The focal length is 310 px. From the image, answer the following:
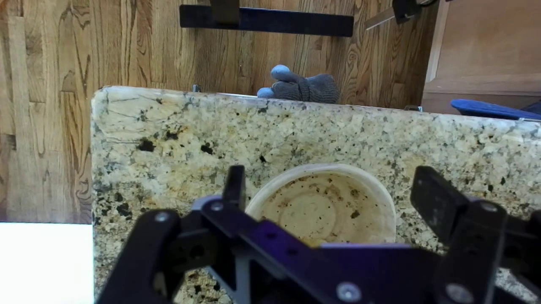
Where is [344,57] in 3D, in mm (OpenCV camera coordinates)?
(322, -426, 1386)

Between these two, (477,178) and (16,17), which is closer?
(477,178)

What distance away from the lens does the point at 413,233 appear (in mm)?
484

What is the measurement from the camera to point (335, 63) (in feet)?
4.553

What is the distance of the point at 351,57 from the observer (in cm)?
139.1

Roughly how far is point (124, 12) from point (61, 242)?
95.6cm

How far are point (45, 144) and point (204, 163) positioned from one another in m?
1.216

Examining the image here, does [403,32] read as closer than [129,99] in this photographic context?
No

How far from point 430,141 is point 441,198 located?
0.368m

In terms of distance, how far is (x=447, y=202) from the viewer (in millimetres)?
129

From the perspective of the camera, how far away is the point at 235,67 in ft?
4.336

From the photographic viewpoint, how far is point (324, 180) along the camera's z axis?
42.9cm

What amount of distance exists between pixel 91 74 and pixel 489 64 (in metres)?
1.459

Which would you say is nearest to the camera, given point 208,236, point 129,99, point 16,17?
point 208,236

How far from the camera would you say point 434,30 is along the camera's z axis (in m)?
1.407

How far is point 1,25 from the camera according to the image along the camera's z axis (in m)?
1.188

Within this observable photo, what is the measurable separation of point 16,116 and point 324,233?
1.400 meters

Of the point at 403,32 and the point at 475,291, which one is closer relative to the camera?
the point at 475,291

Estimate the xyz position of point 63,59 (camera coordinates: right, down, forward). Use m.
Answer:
(-0.832, -0.373, 1.235)

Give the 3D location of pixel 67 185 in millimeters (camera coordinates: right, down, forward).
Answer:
(-883, 142, 1339)

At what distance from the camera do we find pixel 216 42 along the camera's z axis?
1.288 meters

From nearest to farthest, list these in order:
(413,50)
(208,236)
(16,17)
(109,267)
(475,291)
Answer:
(475,291) < (208,236) < (109,267) < (16,17) < (413,50)

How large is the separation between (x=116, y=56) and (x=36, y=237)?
0.807 metres
